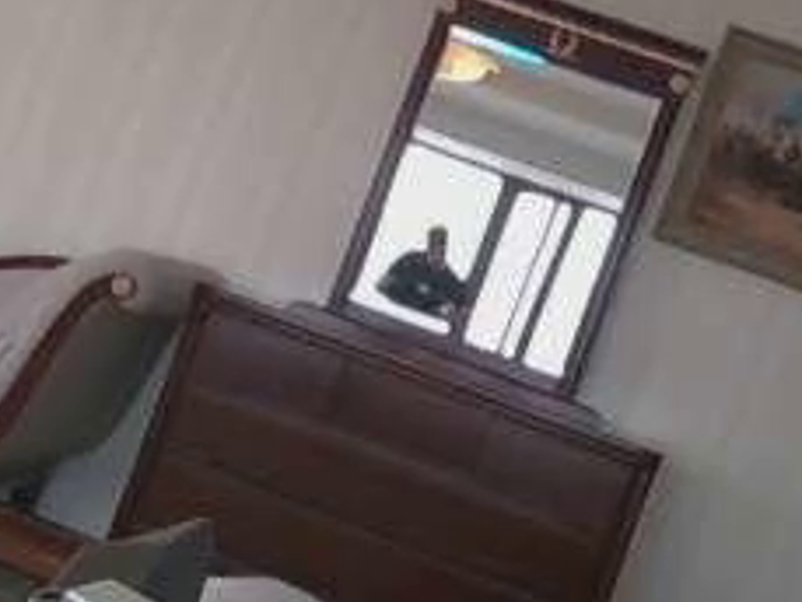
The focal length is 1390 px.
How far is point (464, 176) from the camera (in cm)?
368.3
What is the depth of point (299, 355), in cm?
323.6
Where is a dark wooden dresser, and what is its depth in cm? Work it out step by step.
Pixel: (460, 509)
Endpoints: (163, 400), (618, 572)
Apparent span = √((618 - 163)² + (572 - 400)²) = 486 px
Actual span ≈ 112.6 cm
Distance = focal length × actual span / apparent span = 1390 × 112.6 / 486 = 322.0 cm
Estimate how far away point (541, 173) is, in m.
3.669
